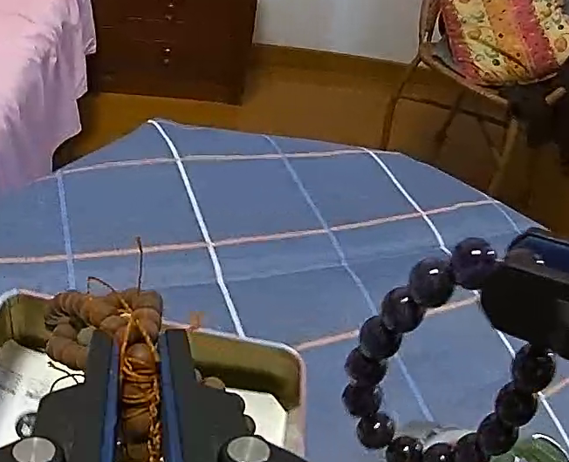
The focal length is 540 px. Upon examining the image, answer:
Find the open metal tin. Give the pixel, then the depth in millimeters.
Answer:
(268, 357), 253 millimeters

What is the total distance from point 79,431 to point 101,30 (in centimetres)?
166.5

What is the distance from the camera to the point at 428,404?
11.81 inches

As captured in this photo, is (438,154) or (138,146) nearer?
(138,146)

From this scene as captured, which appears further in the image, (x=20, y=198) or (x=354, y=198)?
(x=354, y=198)

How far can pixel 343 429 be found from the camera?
0.276 metres

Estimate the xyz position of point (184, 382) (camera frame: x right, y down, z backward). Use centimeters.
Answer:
(-1.8, 2.9, -9.9)

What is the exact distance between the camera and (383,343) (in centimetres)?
16.1

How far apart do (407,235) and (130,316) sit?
12.39 inches

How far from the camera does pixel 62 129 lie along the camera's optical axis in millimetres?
1090

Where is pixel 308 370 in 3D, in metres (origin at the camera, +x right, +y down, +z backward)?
(0.016, 0.079, -0.300)

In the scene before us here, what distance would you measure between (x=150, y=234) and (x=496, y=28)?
1.359m

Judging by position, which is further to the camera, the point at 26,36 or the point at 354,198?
the point at 26,36

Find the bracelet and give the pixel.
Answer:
[442, 375]

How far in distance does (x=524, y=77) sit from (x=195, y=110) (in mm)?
1033

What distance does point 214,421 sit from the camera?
0.297 feet

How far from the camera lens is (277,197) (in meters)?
0.406

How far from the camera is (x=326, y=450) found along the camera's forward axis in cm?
26.4

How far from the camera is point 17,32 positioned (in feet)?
3.105
